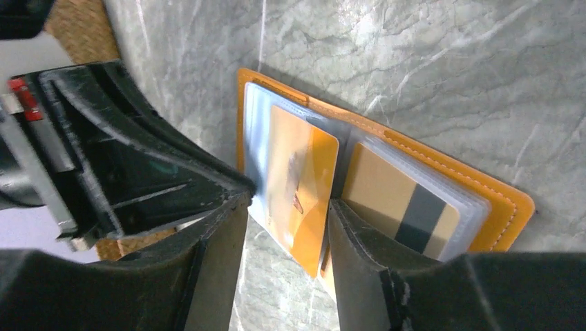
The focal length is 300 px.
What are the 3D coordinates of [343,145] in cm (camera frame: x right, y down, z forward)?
(2.0, -0.8, 13.3)

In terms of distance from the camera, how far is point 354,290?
7.9cm

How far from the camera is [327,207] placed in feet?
0.47

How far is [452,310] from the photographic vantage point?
0.118 feet

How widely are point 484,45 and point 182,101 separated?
238mm

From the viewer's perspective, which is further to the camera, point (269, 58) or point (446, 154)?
point (269, 58)

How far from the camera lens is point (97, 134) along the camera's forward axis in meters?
0.16

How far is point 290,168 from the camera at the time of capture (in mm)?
160

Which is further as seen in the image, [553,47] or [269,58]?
[269,58]

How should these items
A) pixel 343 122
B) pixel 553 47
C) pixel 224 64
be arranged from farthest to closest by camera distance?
pixel 224 64, pixel 343 122, pixel 553 47

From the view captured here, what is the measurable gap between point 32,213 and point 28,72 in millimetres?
673

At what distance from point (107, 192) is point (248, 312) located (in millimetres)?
171

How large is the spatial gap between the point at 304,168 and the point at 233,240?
0.05 m

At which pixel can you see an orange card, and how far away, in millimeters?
(297, 165), 154 millimeters

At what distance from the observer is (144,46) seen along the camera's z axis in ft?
1.00

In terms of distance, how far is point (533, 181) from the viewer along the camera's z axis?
9.6 centimetres

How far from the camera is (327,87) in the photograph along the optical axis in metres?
0.15

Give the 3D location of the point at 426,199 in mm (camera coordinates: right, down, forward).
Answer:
(45, 12, 105)
